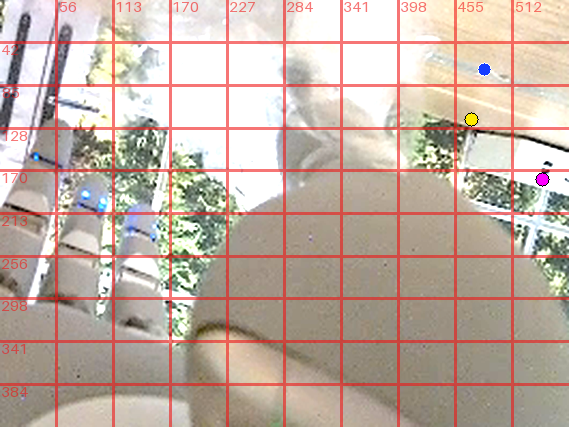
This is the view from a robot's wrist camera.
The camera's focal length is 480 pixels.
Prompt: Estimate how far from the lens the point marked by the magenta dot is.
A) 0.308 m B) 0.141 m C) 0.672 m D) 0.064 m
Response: C)

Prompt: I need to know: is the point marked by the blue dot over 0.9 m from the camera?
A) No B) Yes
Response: A)

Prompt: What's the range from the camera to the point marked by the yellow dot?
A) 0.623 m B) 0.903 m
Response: A)

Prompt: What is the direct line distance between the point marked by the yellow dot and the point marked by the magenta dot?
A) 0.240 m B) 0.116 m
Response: B)

